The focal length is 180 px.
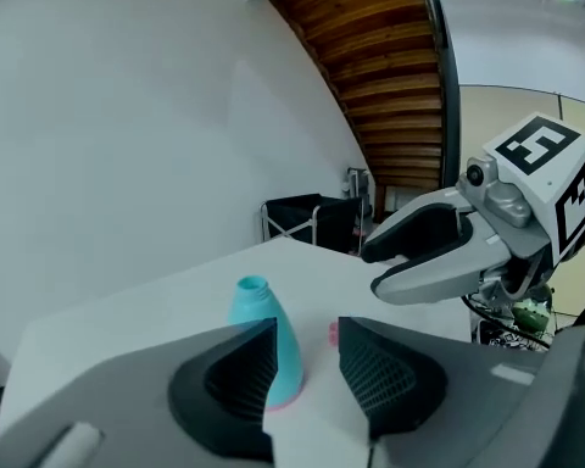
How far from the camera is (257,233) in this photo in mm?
1476

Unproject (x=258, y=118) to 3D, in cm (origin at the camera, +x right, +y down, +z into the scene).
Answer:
(-26.6, -87.1, 124.8)

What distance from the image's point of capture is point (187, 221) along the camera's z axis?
1051mm

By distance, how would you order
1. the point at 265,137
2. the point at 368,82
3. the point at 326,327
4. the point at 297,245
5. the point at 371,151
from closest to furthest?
the point at 326,327 → the point at 297,245 → the point at 265,137 → the point at 368,82 → the point at 371,151

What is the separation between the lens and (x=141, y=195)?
2.730 feet

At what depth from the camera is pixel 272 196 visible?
4.955ft

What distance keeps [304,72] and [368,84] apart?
2.440ft

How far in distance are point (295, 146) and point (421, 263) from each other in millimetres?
1699

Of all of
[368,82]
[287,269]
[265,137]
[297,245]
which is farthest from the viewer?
[368,82]

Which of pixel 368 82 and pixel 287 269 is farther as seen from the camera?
pixel 368 82

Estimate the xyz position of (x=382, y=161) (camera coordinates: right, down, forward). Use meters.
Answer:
(1.452, -1.187, 2.662)

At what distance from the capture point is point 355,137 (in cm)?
236.3

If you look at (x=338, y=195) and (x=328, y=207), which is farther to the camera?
(x=338, y=195)

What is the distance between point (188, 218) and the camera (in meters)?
1.053

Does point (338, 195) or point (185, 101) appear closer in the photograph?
point (185, 101)

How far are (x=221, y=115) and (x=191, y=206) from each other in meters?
0.623

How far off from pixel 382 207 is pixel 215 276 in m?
3.633

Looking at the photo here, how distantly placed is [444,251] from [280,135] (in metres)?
1.598

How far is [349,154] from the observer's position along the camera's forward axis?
91.49 inches

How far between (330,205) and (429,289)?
1.137 m

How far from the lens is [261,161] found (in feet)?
4.455

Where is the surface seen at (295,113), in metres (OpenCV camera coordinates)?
(0.014, -1.098, 1.494)

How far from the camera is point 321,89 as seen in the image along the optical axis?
1660 mm
